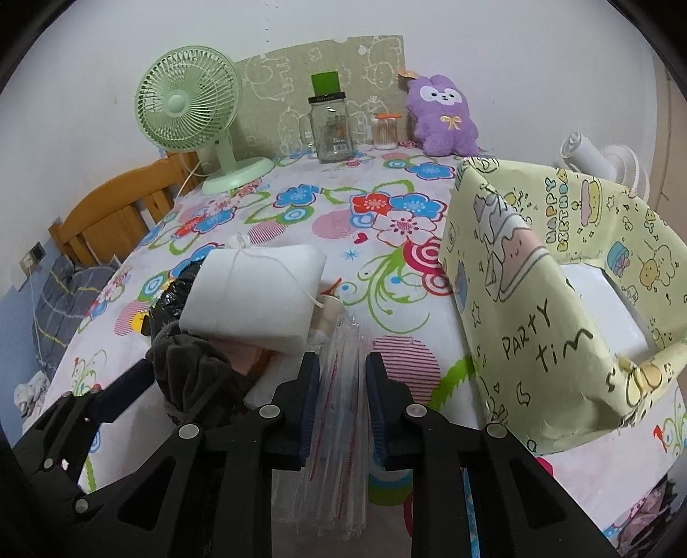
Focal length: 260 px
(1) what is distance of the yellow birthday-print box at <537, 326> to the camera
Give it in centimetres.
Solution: around 6.9cm
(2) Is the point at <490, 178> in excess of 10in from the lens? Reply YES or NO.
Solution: NO
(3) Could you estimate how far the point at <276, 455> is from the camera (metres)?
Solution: around 0.063m
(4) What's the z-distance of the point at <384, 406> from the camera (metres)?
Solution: around 0.081m
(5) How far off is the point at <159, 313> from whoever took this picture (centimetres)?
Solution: around 16.0cm
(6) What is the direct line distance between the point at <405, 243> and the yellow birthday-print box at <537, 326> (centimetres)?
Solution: around 18.5cm
